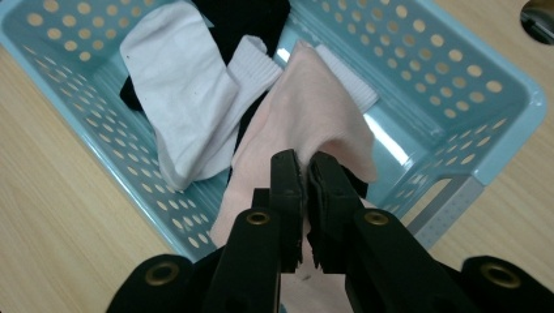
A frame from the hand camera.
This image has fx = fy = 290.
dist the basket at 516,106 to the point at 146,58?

~28.2 cm

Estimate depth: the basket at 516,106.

~16.6 cm

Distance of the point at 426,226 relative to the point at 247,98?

~14.7 cm

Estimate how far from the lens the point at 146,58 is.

~25.7 cm

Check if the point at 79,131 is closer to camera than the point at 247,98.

yes

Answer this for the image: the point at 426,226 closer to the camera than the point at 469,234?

yes

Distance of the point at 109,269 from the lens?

~23.6 cm

